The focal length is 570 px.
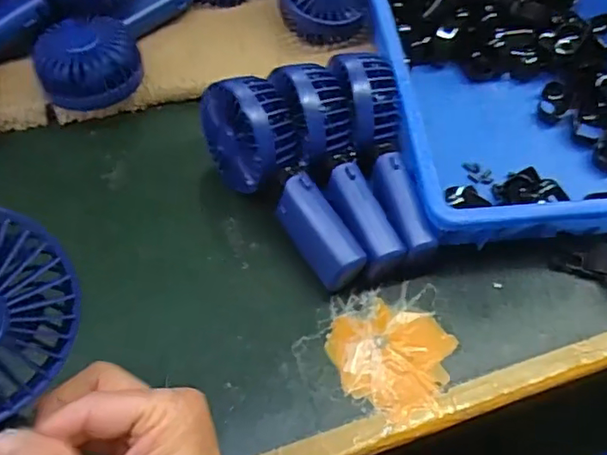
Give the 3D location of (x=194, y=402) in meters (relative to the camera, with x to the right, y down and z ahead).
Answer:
(-0.049, 0.079, 0.259)

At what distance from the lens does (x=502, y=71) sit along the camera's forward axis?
54.3cm

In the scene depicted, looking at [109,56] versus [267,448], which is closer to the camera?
[267,448]

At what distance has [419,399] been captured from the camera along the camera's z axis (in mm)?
385

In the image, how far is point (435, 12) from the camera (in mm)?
542

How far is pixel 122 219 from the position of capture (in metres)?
0.452

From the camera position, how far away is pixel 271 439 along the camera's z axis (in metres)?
0.363

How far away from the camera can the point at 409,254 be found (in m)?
0.417

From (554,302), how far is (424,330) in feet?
0.353

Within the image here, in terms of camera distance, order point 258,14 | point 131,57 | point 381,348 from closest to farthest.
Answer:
point 381,348 → point 131,57 → point 258,14

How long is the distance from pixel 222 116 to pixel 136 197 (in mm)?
103

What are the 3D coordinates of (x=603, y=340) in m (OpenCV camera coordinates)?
(0.221, 0.083, 0.423)

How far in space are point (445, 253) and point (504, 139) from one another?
0.432 ft

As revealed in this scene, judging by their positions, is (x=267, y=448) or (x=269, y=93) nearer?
(x=267, y=448)

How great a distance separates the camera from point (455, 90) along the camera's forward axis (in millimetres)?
536

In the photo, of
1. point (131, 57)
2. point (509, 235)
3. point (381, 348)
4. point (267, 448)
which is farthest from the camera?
point (131, 57)

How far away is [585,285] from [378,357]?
0.178 m

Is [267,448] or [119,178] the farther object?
[119,178]

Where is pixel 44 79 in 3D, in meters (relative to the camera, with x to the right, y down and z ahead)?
(-0.217, -0.124, 0.479)

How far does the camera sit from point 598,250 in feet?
1.466

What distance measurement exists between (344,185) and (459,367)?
0.153 meters

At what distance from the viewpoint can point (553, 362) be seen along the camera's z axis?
1.350 ft

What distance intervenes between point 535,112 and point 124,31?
0.372 meters
